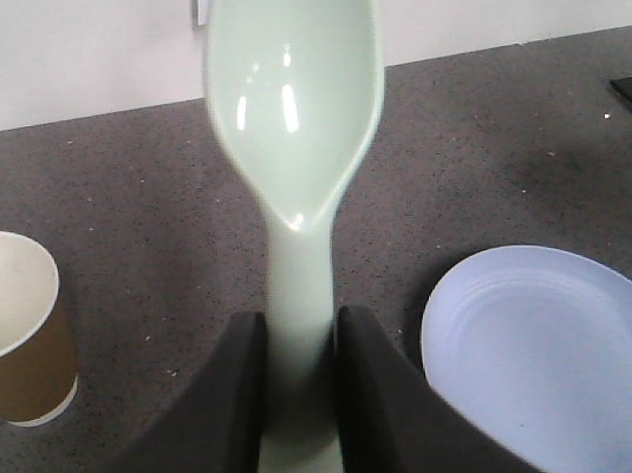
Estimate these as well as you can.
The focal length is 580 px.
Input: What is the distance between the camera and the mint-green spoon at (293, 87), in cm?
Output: 12.1 cm
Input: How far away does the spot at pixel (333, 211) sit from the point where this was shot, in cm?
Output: 11.7 cm
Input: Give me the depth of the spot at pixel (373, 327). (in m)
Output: 0.108 m
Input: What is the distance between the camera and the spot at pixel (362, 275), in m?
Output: 0.524 m
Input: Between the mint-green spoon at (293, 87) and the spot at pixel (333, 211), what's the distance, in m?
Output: 0.028 m
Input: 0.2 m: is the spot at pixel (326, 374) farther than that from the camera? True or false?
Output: false
